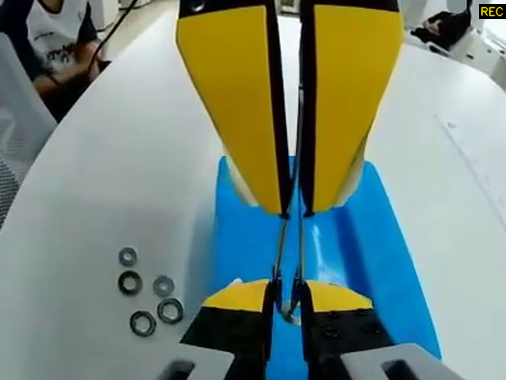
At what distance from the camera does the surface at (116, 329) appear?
The camera is 0.150 metres from the surface at (116, 329).
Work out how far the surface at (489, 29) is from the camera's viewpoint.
Depth: 2.348 metres.
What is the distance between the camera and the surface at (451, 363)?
Depth: 0.136 metres.
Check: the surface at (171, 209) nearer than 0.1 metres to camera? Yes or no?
no
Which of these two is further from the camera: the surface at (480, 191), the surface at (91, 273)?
The surface at (480, 191) lies farther out.
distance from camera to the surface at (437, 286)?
I'd estimate 0.183 metres.
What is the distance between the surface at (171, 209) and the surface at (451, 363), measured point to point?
Close to 0.266 metres.
